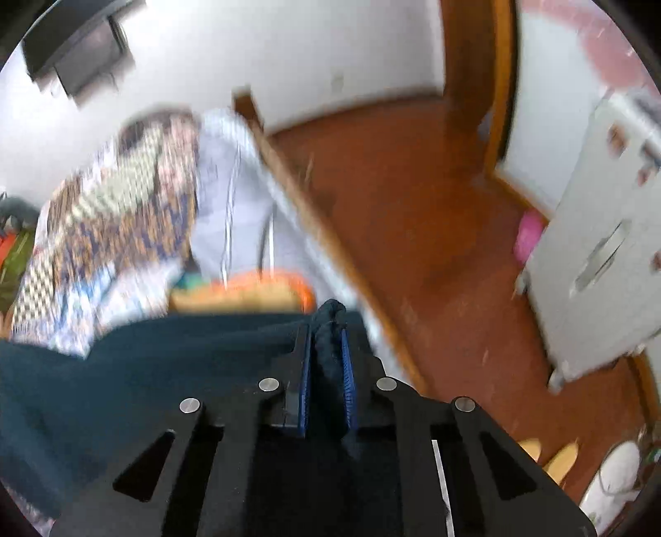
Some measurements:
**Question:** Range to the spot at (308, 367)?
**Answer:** 8.8 cm

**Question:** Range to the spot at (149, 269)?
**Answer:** 25.1 cm

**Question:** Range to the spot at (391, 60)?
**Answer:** 121.5 cm

